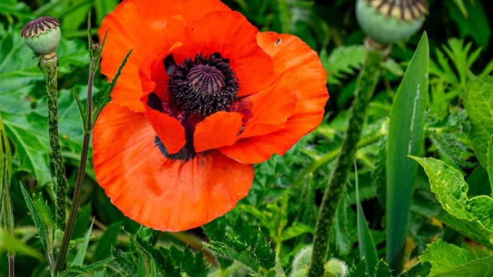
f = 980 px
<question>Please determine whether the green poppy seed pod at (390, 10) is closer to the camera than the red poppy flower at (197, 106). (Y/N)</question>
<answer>Y.</answer>
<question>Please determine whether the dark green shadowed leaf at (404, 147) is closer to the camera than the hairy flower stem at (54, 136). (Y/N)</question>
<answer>N.</answer>
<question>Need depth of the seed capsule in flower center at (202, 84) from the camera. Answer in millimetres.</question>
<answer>From the lens, the seed capsule in flower center at (202, 84) is about 487 mm away.</answer>
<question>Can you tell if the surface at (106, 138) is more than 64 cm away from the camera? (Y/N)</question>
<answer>N.</answer>
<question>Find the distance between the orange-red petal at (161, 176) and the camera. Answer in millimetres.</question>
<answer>Measured from the camera, the orange-red petal at (161, 176) is 475 mm away.</answer>
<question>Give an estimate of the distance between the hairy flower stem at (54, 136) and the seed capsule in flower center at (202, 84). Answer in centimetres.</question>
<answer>The distance of the hairy flower stem at (54, 136) from the seed capsule in flower center at (202, 84) is about 9.2 cm.</answer>
